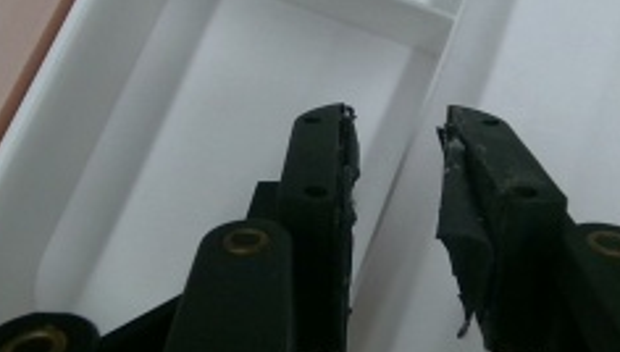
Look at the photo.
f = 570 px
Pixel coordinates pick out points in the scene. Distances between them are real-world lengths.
Tell me the distance between the point at (85, 261) and the point at (503, 248).
=> Approximately 114 mm.
Measured from the camera, is the point at (9, 198) farther than the point at (148, 127)?
=> no
What's the range from the camera to the point at (132, 22)?
=> 148 mm.
I'm wondering how far the point at (9, 198) is from the point at (148, 127).
=> About 39 mm, straight-line.
Work out how far the point at (279, 48) is from the camera's viewpoint.
=> 156 mm or so.
For this image, determine the depth of the point at (503, 248).
=> Estimated at 75 mm.
How far is it from the point at (279, 48) over to the point at (200, 182)?
=> roughly 42 mm
please estimate depth for the point at (85, 261)
=> Depth: 152 mm.
